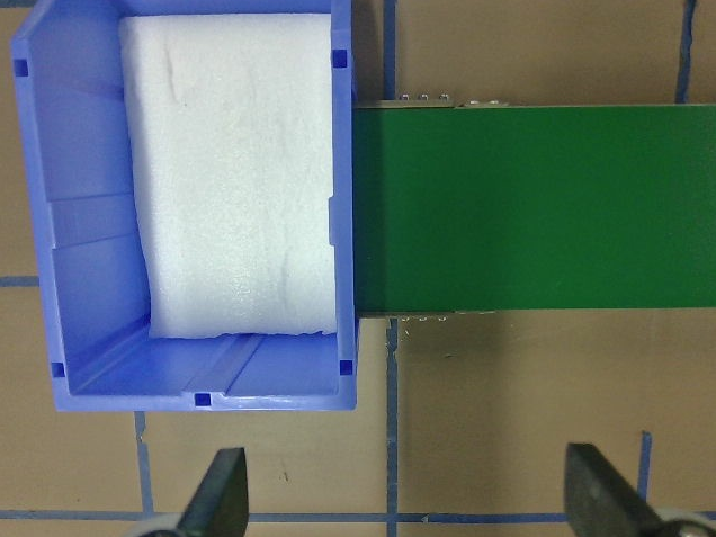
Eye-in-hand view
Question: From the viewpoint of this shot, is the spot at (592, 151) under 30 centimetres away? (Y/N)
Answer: N

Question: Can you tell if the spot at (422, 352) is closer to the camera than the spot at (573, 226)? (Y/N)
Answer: N

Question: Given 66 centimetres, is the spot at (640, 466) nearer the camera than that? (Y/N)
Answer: Y

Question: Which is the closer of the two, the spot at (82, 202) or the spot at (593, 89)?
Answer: The spot at (82, 202)

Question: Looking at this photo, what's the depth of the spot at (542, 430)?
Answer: 49.1 centimetres

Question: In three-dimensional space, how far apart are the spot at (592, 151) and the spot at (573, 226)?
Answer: 5.5 centimetres

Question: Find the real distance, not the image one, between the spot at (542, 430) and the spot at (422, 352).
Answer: 13.7 centimetres

